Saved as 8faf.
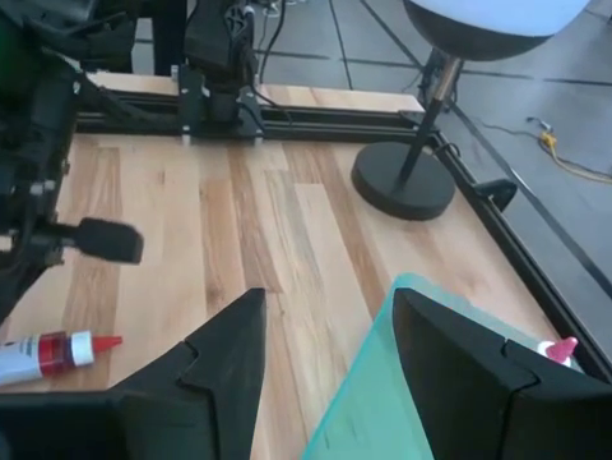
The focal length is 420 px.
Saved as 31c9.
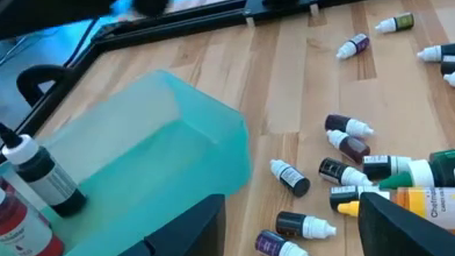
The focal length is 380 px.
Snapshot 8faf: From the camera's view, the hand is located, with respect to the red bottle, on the right.
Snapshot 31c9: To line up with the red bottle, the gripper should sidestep left.
